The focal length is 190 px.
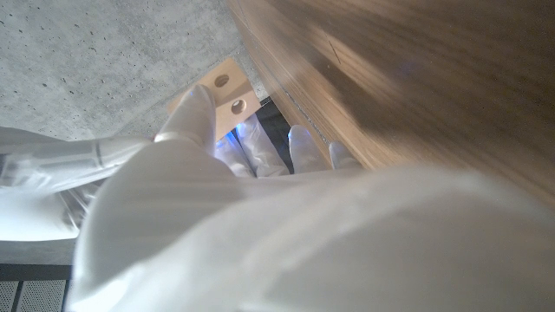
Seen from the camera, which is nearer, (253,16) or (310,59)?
(310,59)

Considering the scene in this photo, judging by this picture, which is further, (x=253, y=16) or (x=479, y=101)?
(x=253, y=16)

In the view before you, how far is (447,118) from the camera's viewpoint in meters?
0.107

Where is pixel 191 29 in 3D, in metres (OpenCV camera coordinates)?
(-0.267, -0.395, 0.626)

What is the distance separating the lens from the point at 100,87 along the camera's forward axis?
636mm

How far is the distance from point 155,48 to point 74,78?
0.839 feet

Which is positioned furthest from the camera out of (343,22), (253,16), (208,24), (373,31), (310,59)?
(208,24)

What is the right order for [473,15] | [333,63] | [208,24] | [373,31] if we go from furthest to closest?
[208,24]
[333,63]
[373,31]
[473,15]

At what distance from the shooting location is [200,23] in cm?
62.9

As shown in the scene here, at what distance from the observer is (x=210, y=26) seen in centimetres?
64.3

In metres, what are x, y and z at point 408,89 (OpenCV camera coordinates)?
(0.084, -0.041, 0.121)

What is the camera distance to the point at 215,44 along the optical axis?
0.686 m

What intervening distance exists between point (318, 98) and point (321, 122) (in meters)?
0.058

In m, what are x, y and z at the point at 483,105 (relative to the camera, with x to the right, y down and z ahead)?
(0.094, -0.023, 0.087)

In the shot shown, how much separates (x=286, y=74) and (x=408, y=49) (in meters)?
0.293

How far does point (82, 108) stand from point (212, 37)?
494mm

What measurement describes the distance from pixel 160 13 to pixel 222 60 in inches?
8.57

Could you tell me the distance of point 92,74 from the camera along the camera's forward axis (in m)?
0.606

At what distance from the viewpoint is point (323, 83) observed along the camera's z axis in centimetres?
23.7

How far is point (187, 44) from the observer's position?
65.2 centimetres

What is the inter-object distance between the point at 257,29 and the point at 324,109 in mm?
244

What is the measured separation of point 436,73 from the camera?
99mm

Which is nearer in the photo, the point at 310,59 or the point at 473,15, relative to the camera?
the point at 473,15
